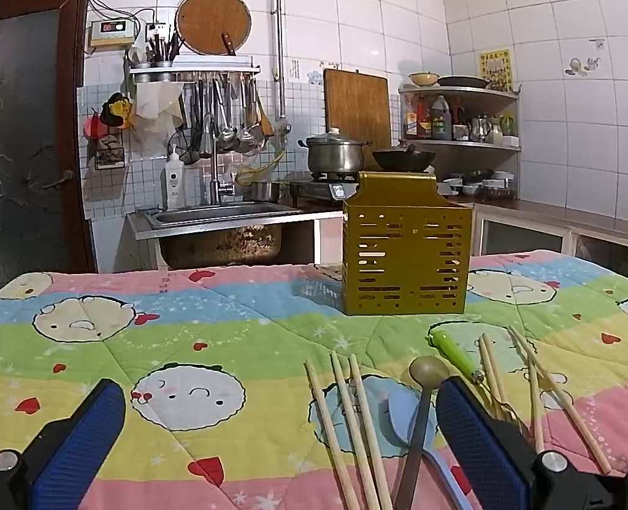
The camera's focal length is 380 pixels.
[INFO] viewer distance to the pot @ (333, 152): 155.1 centimetres
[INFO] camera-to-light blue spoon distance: 17.6 centimetres
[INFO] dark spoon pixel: (419, 426)
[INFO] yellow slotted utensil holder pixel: (406, 253)
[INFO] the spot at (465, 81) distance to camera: 195.3 centimetres
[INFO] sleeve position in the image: not visible
